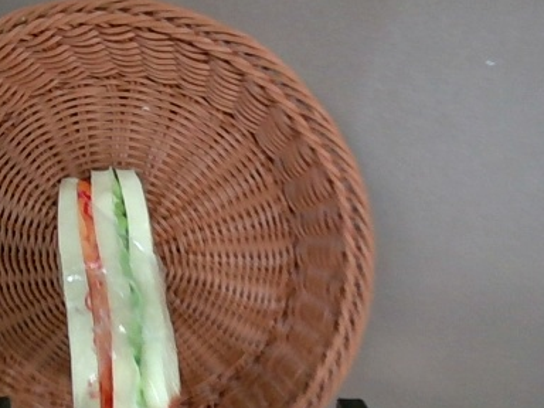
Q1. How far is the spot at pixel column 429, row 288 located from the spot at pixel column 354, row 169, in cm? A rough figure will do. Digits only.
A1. 12

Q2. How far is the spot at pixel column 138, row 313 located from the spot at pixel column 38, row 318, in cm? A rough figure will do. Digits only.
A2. 11

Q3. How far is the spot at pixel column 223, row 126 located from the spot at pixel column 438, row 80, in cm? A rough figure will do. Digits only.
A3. 14

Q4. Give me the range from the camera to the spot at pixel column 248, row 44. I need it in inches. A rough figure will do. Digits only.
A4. 11

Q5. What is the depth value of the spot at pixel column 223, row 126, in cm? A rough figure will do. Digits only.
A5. 34

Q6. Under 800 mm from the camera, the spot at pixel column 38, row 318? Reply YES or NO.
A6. YES

